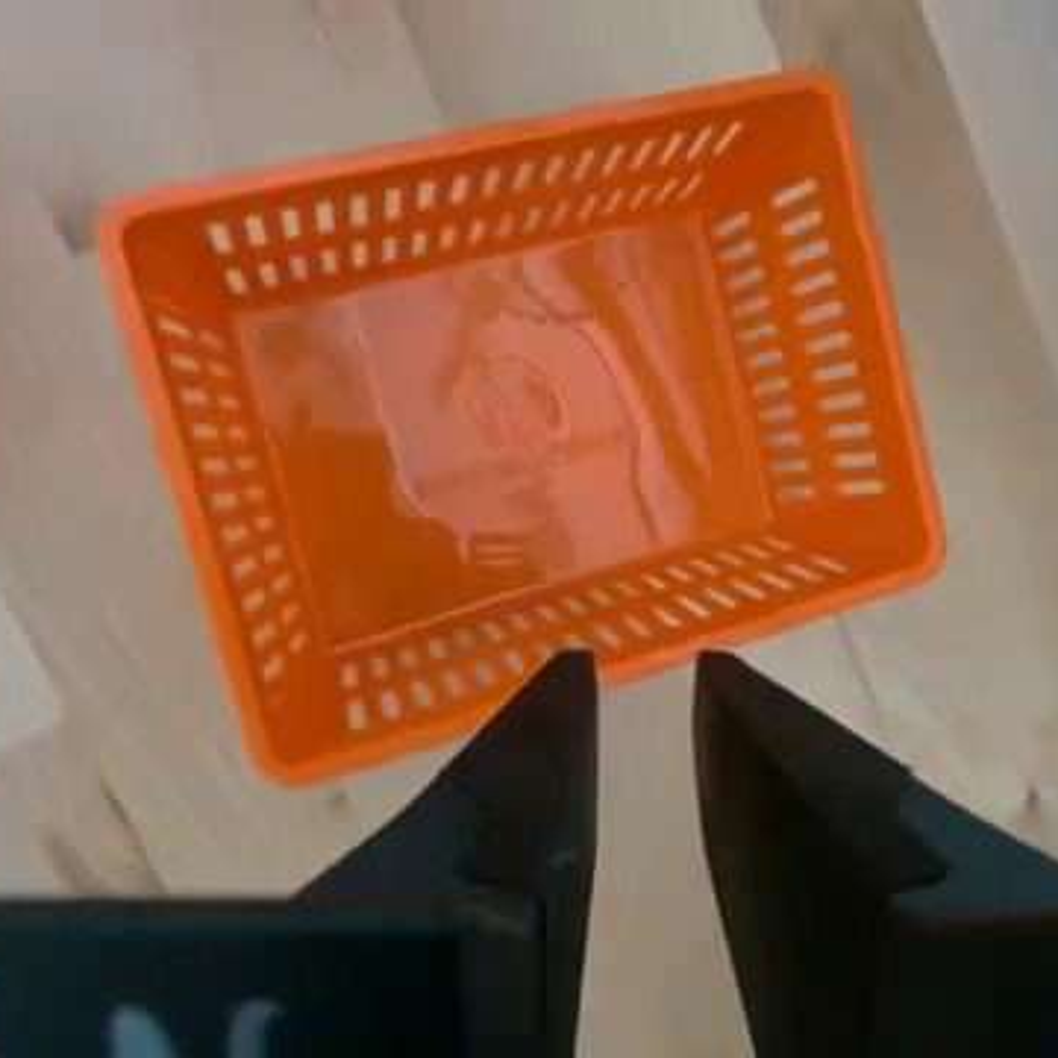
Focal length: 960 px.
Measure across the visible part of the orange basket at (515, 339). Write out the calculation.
True span ≈ 14.8 cm
Edge pixels: (176, 502), (893, 303)
Apparent span = √((893 - 176)² + (502 - 303)²) = 744 px
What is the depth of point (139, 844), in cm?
23.7
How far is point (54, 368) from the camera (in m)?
0.227
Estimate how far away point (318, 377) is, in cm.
24.0
